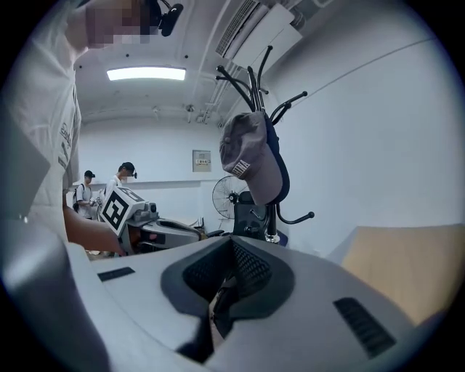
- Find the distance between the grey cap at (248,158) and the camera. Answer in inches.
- Roughly 10.0 in.
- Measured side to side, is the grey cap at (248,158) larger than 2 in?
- Yes.
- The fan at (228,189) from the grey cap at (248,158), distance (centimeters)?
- Roughly 180.3 cm.
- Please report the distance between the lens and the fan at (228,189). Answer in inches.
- Roughly 80.5 in.
